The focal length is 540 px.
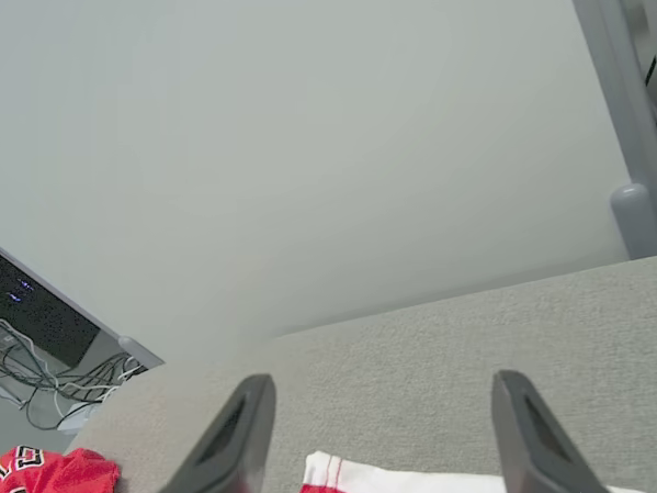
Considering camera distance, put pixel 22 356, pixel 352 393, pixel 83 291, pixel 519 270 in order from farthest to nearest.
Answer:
1. pixel 22 356
2. pixel 83 291
3. pixel 519 270
4. pixel 352 393

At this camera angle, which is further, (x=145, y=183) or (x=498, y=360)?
(x=145, y=183)

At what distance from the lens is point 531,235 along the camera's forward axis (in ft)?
2.056

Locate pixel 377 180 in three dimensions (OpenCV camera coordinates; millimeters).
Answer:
(59, -77, 646)

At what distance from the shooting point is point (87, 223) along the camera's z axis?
886mm

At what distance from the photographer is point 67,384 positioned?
64.32 inches

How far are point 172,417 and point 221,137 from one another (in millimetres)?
332

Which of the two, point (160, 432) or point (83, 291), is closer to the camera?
point (160, 432)

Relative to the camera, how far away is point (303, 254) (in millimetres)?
783

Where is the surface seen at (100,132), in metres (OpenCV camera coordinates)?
(-0.292, -0.145, 0.735)

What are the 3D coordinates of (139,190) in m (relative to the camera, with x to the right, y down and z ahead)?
(-0.263, -0.077, 0.793)

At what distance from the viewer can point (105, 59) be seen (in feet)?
2.137

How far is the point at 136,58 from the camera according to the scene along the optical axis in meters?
0.636

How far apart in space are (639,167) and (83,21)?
0.599m

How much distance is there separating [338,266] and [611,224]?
0.363 m

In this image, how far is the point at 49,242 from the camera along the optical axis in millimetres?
957

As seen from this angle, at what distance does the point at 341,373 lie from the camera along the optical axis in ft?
1.439

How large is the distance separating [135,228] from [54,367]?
952mm

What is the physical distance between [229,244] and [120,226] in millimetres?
183

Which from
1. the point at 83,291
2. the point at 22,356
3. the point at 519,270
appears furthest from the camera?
the point at 22,356

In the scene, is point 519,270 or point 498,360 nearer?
point 498,360

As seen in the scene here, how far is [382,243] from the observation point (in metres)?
0.716

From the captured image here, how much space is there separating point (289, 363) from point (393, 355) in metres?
0.117
